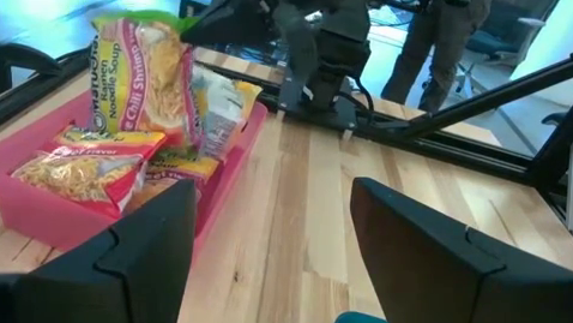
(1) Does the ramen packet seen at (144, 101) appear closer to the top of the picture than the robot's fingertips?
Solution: Yes
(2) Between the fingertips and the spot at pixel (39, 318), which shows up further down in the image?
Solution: The spot at pixel (39, 318)
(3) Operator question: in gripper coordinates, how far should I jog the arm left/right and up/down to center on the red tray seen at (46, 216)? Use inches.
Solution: Left 6.5 in, down 4.4 in
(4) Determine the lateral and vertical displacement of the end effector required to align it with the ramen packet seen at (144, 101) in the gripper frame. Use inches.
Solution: Left 4.1 in, down 1.7 in
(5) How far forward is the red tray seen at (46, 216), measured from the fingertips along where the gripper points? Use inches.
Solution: About 6.3 in
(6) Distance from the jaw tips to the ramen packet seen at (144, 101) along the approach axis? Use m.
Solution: About 0.248 m
